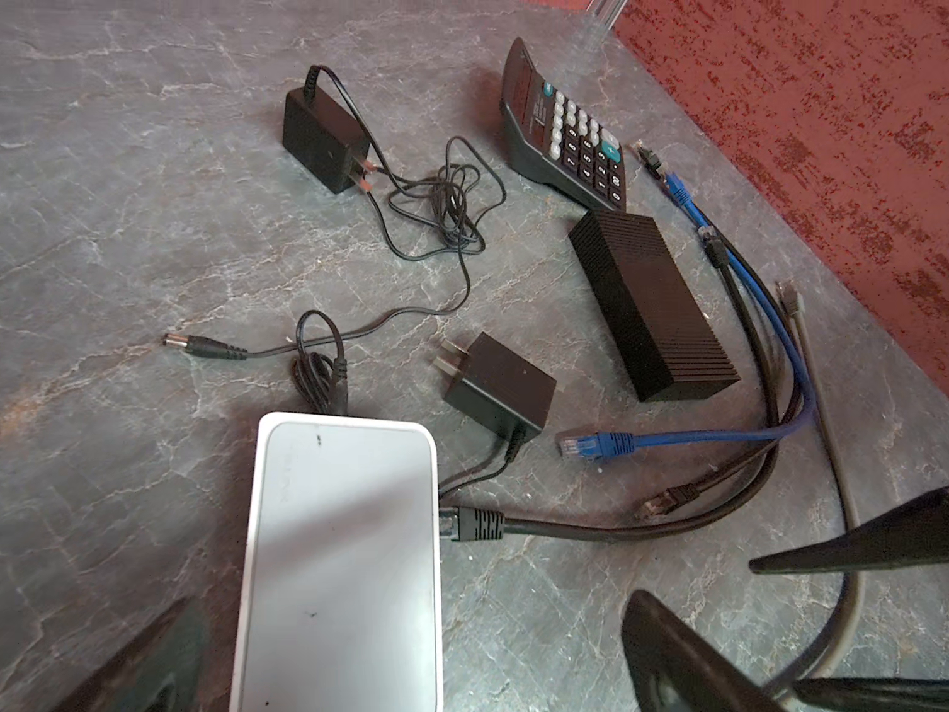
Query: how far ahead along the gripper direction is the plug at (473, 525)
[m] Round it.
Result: 0.07 metres.
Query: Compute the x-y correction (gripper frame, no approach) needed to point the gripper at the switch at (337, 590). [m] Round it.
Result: 0.03 metres left, 0.04 metres down.
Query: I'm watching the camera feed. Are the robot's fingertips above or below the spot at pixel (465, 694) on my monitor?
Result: Above.
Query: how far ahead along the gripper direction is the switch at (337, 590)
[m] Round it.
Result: 0.04 metres.
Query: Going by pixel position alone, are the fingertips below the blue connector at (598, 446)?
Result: Yes.
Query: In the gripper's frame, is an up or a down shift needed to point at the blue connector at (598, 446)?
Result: Down.
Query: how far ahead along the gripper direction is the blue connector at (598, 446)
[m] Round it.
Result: 0.14 metres.
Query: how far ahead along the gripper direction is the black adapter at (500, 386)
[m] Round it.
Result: 0.13 metres.
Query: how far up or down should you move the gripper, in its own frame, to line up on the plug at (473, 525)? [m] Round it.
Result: 0.04 metres down.
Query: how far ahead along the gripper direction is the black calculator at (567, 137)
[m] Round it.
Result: 0.35 metres.
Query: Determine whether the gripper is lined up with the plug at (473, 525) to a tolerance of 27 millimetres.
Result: No.
